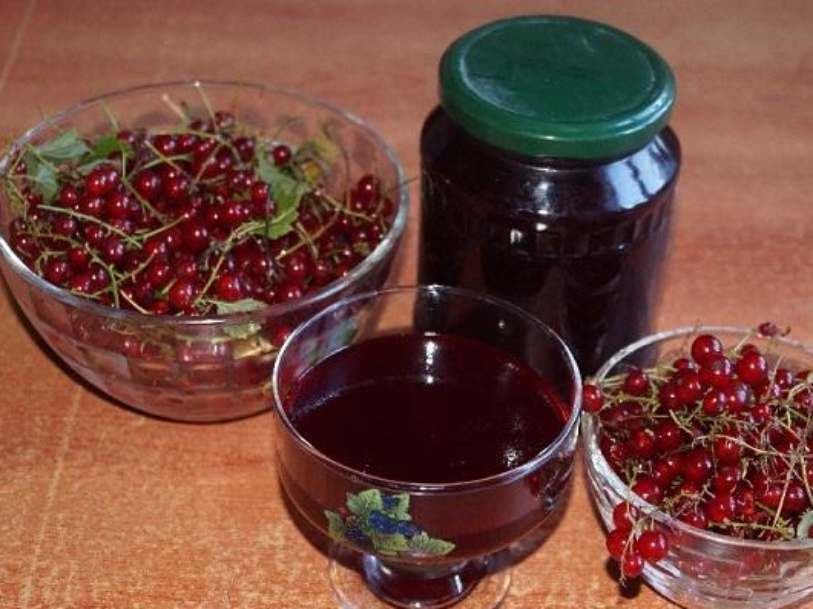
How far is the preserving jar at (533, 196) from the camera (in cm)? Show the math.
Edge pixels: (585, 20), (585, 376)
Real size ≈ 14.0 cm
Apparent size = 376 − 20 = 356 px
Focal length ≈ 1330 px
Distance = focal length × real size ÷ apparent size = 1330 × 14.0 ÷ 356 = 52.3 cm
